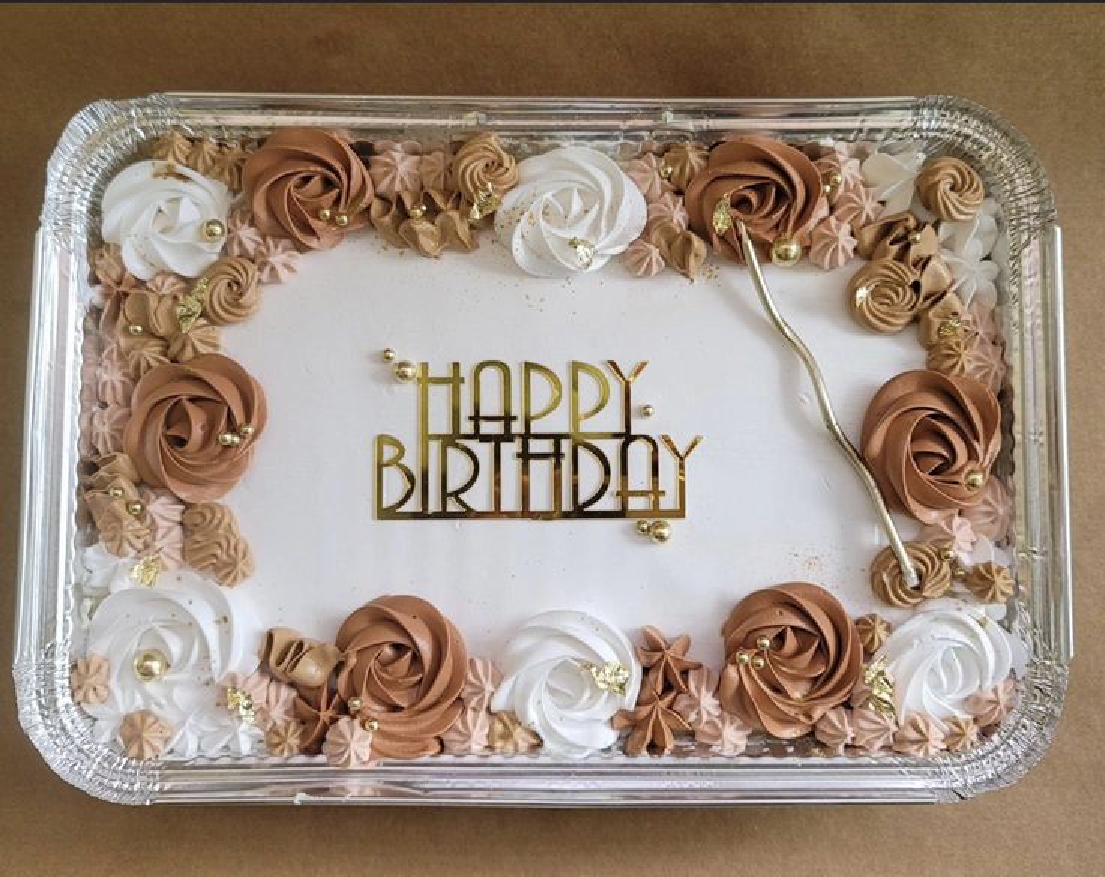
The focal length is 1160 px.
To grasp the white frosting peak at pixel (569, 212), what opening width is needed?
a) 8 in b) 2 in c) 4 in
b
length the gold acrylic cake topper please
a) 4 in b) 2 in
a
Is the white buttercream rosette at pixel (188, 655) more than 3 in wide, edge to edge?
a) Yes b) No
b
